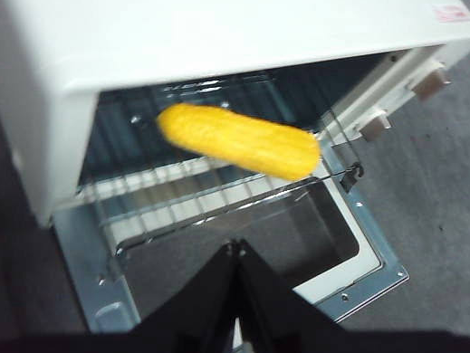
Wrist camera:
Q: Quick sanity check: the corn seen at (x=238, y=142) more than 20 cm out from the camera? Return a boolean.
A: true
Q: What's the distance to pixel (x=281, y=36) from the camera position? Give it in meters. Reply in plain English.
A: The distance from the camera to pixel (x=281, y=36) is 0.232 m.
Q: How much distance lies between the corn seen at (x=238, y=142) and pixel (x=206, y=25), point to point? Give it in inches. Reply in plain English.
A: The 3D distance between the corn seen at (x=238, y=142) and pixel (x=206, y=25) comes to 3.6 in.
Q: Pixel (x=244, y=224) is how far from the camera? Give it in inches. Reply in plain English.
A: Seen from the camera, pixel (x=244, y=224) lies at a depth of 16.3 in.
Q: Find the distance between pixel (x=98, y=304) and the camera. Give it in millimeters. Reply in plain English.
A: In camera coordinates, pixel (x=98, y=304) has a depth of 298 mm.
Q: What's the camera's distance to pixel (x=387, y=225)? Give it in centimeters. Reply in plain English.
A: Relative to the camera, pixel (x=387, y=225) sits at a depth of 49.2 cm.
